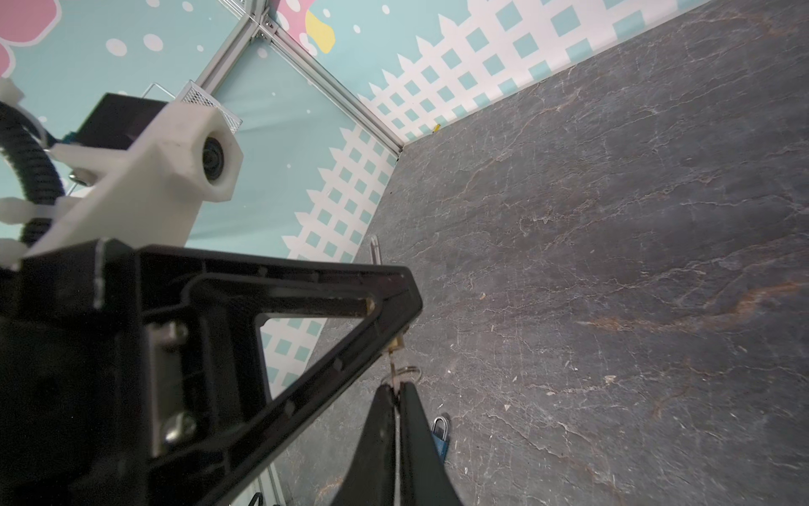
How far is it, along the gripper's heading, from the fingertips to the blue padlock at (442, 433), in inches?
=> approximately 4.7 in
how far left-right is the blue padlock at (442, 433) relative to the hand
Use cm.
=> 5.0 cm right
